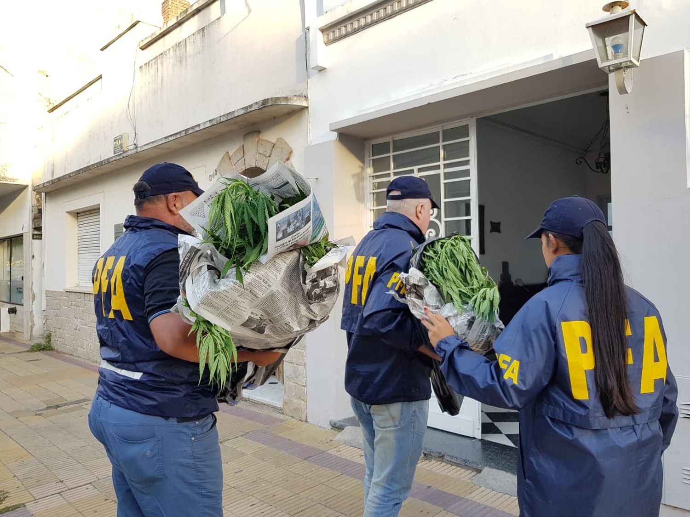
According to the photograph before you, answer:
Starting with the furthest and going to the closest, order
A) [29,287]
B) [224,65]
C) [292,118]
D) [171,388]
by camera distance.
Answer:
1. [29,287]
2. [224,65]
3. [292,118]
4. [171,388]

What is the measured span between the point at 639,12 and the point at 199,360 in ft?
11.2

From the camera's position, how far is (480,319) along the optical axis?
1.93 metres

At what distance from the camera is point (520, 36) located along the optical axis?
3893 millimetres

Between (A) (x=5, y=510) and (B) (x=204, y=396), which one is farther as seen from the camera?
(A) (x=5, y=510)

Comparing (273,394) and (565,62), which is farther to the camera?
(273,394)

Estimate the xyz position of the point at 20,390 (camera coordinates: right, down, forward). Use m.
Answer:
(-4.84, 1.98, 7.75)

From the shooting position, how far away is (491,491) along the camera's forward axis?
3791 millimetres

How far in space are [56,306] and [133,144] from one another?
191 inches

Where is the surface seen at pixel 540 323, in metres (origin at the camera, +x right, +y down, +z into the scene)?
(0.63, 0.21, 1.69)

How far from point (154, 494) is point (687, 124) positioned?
3.39m

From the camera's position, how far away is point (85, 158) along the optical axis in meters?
10.4

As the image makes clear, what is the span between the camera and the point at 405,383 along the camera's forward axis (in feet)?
8.14

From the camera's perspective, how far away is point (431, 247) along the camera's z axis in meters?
2.21

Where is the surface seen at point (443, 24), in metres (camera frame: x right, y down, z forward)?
(0.83, -1.97, 4.36)

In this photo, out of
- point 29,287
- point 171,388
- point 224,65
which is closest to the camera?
point 171,388

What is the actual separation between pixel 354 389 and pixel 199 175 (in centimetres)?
523

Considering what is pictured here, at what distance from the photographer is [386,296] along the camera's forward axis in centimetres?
235

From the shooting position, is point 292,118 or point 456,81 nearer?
point 456,81

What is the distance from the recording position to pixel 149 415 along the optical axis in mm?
1956

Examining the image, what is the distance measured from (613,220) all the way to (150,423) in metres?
2.97

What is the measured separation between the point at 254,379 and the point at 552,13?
332 cm

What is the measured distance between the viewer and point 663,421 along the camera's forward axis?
75.0 inches
